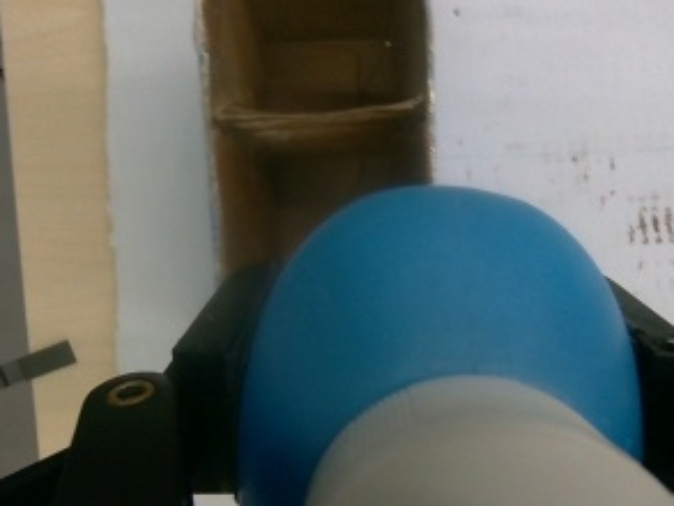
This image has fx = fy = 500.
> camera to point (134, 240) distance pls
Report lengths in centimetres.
It's 40.7 cm away.
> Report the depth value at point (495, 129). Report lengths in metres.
Close to 0.394 m.
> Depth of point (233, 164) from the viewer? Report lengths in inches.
I'd say 10.3 in.
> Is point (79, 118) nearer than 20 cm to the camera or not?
no
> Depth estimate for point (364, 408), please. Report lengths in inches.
Looks like 2.5 in.
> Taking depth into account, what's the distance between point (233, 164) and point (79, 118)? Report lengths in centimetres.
Roughly 22.4 cm.
